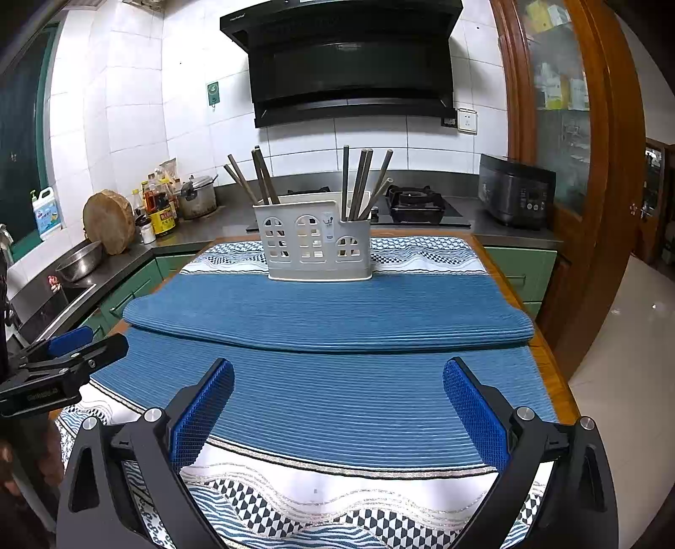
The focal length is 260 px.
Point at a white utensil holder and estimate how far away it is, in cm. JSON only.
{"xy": [308, 245], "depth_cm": 42.6}
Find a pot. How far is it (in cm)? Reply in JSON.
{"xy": [198, 193], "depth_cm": 105.8}
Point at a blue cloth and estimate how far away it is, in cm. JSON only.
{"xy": [385, 313], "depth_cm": 36.5}
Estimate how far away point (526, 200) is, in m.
0.648
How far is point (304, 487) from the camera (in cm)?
17.5
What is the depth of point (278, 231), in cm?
42.6
